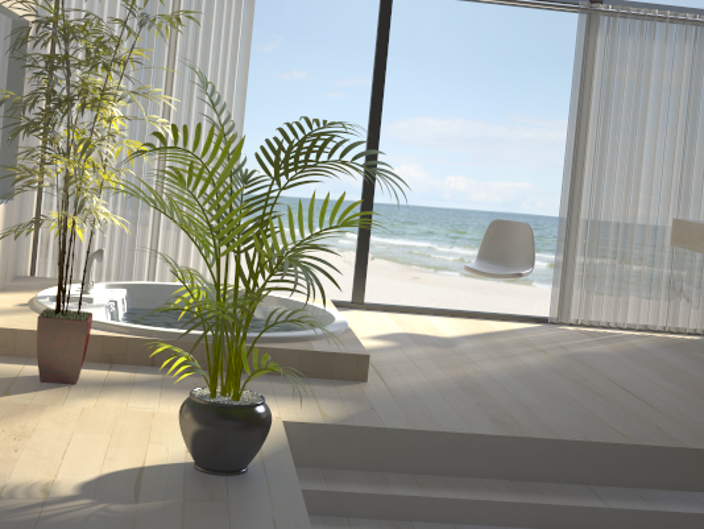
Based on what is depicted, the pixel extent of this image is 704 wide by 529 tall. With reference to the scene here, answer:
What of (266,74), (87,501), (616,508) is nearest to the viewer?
(87,501)

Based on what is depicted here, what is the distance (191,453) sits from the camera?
3.77 metres

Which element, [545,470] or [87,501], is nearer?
[87,501]

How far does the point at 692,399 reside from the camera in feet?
18.9

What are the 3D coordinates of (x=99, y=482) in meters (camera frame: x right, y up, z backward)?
(-0.76, -0.65, -3.57)

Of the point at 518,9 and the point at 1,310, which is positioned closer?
the point at 1,310

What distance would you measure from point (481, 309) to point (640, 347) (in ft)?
35.6

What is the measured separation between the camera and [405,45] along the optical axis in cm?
1759

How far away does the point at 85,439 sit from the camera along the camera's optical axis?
400cm

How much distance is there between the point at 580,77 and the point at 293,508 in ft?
15.3

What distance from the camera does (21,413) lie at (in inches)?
167

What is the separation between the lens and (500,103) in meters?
17.6

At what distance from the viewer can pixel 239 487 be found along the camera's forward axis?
12.0 feet

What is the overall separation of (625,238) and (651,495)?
3.19m

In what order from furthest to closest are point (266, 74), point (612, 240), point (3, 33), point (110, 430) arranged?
point (266, 74)
point (612, 240)
point (3, 33)
point (110, 430)

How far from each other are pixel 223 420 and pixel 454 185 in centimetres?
1438

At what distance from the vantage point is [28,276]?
673 centimetres

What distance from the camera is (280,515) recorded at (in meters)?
3.45

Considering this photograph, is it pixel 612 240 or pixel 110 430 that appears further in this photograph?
pixel 612 240

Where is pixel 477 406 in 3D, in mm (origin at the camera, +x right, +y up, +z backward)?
(539, -604, -5104)

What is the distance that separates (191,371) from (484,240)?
392 cm

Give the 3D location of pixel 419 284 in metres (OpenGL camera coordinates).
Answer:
(1.04, -0.29, -18.00)

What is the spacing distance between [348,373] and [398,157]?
12623 millimetres
